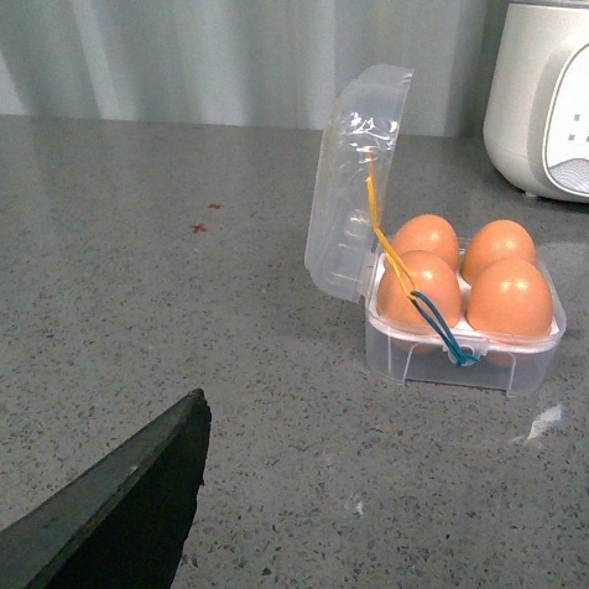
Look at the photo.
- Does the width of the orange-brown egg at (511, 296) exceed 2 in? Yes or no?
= no
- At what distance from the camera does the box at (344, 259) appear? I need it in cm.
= 23.5
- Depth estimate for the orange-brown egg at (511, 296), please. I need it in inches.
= 9.1
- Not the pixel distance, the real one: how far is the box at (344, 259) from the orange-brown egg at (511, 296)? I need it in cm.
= 8.0
